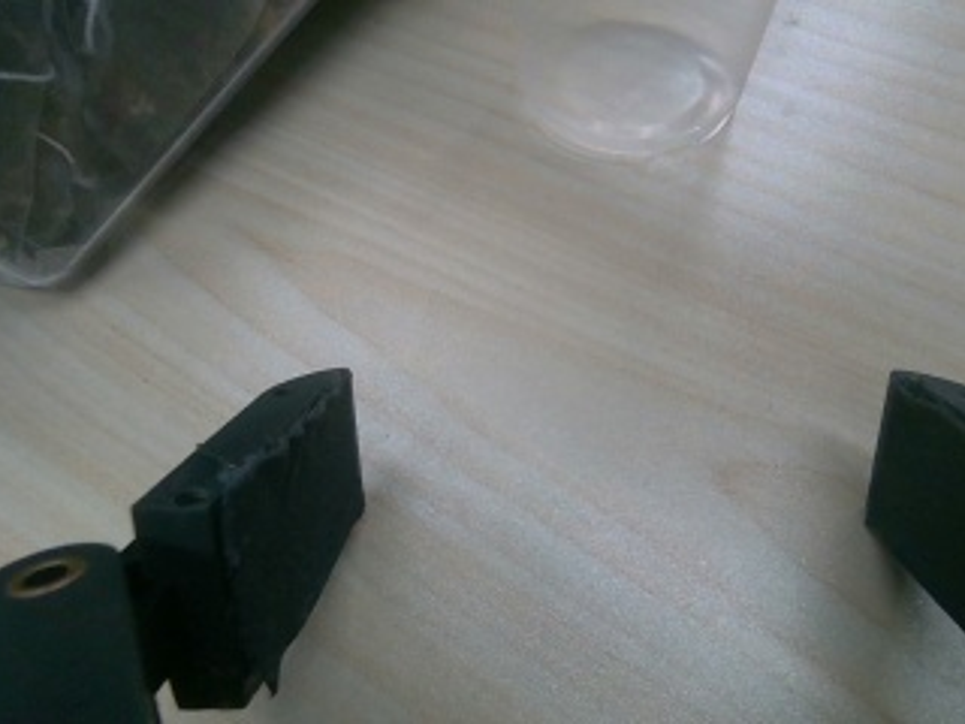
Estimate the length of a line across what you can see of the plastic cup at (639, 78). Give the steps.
Actual span: about 5.0 cm
Edge pixels: (520, 78), (743, 78)
Apparent span = 743 - 520 = 223 px
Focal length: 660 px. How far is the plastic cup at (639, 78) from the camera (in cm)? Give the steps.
Distance from the camera = focal length * actual span / apparent span = 660 * 5.0 / 223 = 14.8 cm
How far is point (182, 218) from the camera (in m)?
0.128
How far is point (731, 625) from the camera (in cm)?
9.3
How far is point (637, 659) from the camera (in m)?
0.091
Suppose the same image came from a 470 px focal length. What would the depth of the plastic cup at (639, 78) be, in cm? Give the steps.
Distance from the camera = focal length * actual span / apparent span = 470 * 5.0 / 223 = 10.5 cm
